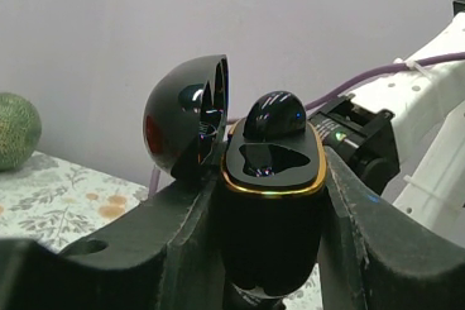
(1) Before I pick it up, is the black earbud at (277, 117) wider than 27 mm? True or false?
Solution: False.
